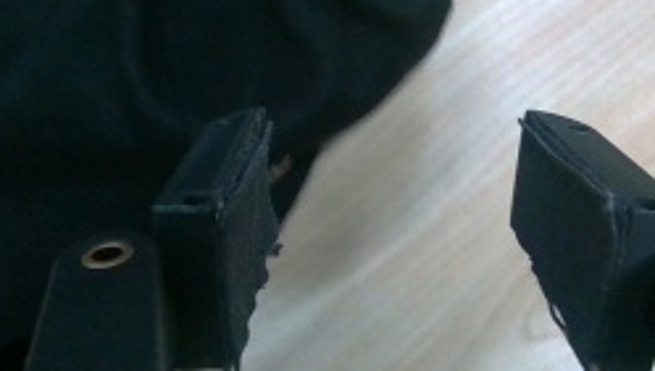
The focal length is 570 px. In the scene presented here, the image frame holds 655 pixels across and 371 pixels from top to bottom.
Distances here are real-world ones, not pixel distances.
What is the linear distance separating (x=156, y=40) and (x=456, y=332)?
0.148 meters

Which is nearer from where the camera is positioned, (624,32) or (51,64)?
(51,64)

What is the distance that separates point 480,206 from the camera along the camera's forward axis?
21.9cm

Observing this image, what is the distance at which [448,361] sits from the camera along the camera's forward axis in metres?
0.208

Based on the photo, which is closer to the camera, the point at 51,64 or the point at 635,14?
the point at 51,64

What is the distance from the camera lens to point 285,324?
212mm

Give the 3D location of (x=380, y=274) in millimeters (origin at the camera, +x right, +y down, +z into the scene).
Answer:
(20, 33, 215)

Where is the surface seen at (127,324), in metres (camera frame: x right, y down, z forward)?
(-0.021, 0.015, 0.062)

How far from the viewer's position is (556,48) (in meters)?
0.230

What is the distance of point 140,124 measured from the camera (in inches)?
7.43

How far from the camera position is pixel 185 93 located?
196 millimetres

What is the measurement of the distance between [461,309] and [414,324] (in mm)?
18

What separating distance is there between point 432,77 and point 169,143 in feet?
0.351

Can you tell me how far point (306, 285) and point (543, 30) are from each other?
0.142 m

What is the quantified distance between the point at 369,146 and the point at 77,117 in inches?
4.15

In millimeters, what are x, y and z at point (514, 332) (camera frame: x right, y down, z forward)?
(68, 53, 209)

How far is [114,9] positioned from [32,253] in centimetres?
8.7

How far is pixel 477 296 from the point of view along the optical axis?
212 millimetres

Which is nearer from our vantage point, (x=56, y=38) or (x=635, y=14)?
(x=56, y=38)

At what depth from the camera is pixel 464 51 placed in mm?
231

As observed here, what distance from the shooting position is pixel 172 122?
191 millimetres
